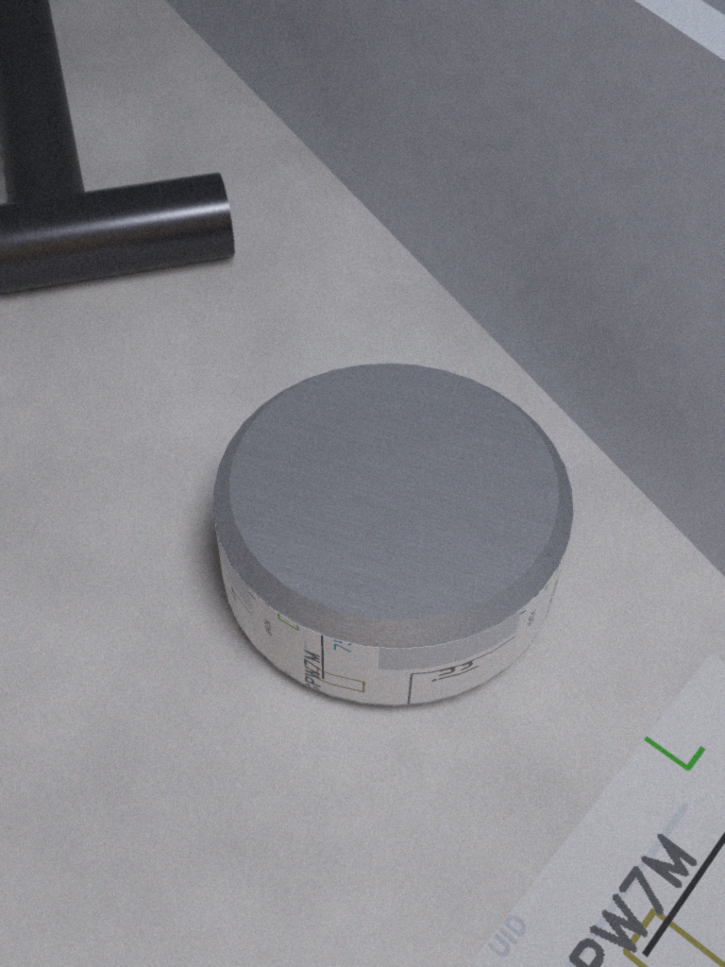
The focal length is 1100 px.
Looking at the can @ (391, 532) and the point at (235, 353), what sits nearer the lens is the can @ (391, 532).
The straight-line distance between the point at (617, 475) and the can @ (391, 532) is 8.7 centimetres.
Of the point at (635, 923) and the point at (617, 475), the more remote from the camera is the point at (617, 475).
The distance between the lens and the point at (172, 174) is 38.8 centimetres.
